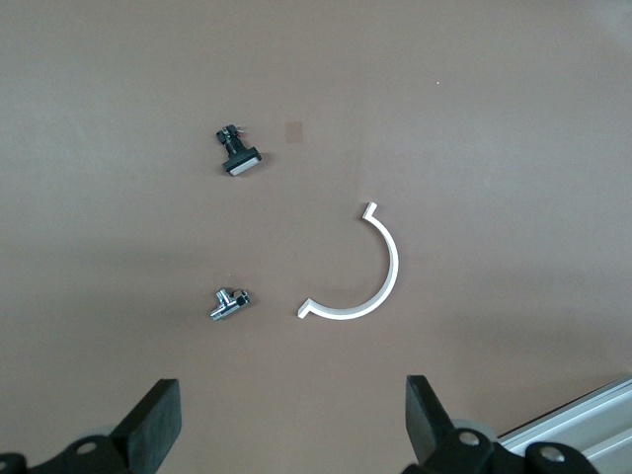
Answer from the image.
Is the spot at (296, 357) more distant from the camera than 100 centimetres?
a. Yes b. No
b

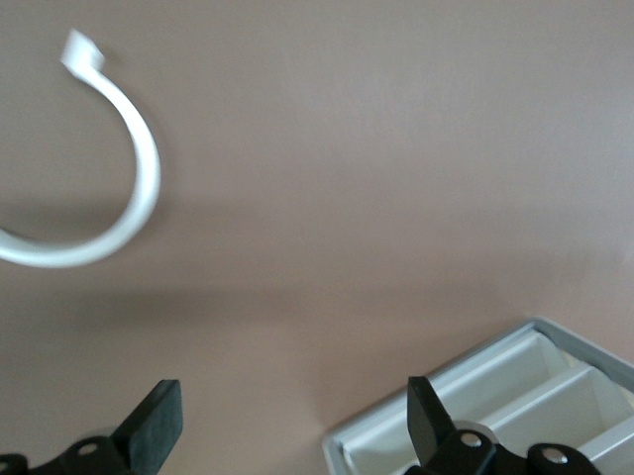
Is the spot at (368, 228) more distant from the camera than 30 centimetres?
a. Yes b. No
a

